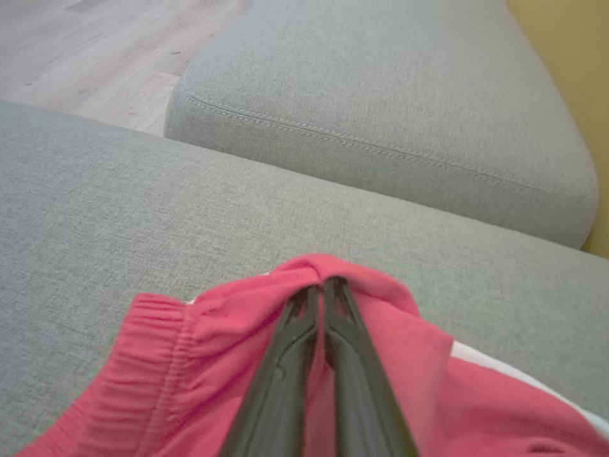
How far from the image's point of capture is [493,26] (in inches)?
23.08

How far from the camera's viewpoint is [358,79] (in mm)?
377

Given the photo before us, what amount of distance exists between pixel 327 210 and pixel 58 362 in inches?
6.46

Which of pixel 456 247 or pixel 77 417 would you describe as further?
pixel 456 247

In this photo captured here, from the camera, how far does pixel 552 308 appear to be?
0.592ft

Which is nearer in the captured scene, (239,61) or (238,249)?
(238,249)

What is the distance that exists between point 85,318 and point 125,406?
2.37 inches

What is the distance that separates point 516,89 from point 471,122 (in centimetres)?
13.6

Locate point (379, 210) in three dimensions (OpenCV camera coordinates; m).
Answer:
(0.055, -0.013, 0.232)

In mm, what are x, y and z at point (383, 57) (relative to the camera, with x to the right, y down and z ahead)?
(101, -217, 410)

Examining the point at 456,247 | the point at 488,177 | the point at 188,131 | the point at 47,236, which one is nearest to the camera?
the point at 47,236

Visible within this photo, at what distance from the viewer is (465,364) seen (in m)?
0.118

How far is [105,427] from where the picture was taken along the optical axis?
9.7cm

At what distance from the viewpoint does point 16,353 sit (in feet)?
0.418

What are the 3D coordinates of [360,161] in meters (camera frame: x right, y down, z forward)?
(0.062, -0.073, 0.349)

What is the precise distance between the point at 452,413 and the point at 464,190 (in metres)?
0.282

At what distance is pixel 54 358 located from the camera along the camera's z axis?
12.8 centimetres

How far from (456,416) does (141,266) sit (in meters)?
0.160

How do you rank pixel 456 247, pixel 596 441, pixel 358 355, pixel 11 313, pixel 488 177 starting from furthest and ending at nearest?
1. pixel 488 177
2. pixel 456 247
3. pixel 11 313
4. pixel 596 441
5. pixel 358 355

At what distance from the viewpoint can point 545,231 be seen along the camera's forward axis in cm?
34.5

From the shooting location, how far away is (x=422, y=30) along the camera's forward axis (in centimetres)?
48.3

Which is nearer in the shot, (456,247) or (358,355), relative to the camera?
(358,355)

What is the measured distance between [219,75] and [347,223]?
0.268 metres
